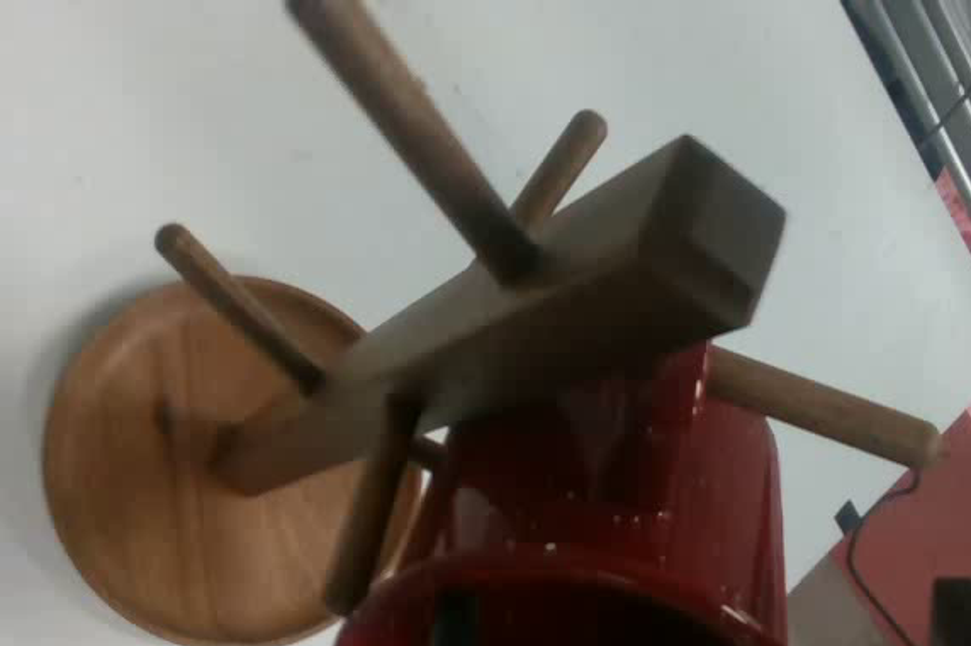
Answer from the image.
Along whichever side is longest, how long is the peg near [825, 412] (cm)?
4.3
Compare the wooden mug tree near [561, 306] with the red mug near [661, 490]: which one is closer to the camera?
wooden mug tree
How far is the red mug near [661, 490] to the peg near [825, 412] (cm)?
3.6
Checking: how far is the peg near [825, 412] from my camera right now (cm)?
19.0
